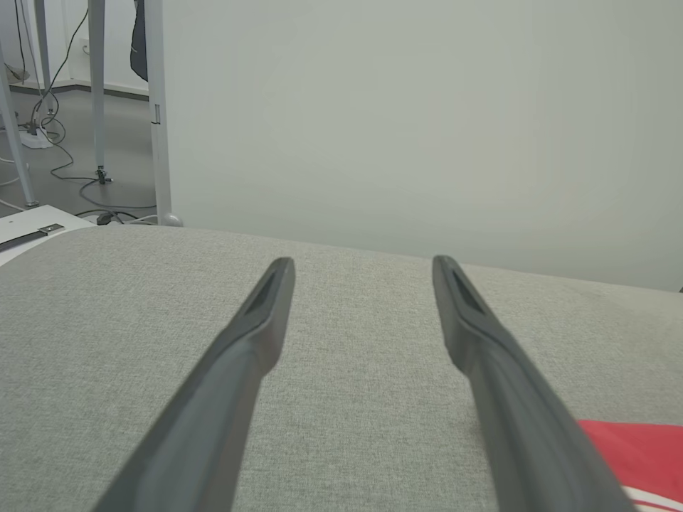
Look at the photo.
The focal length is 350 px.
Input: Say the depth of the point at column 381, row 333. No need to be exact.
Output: 31 cm.
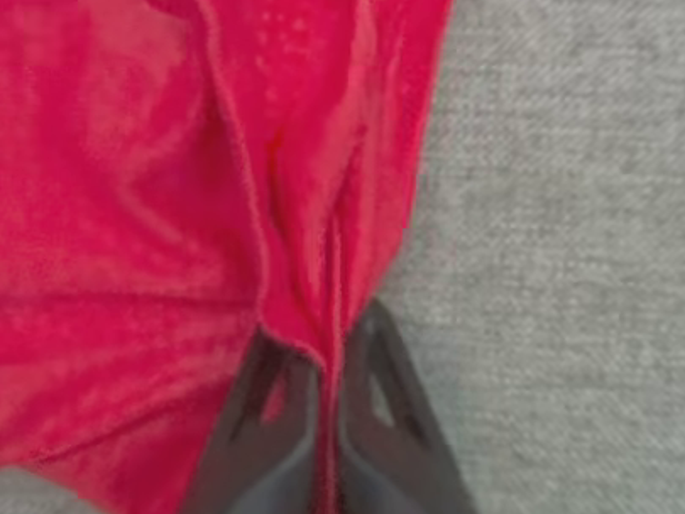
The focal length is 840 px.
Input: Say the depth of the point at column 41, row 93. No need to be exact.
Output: 10 cm.
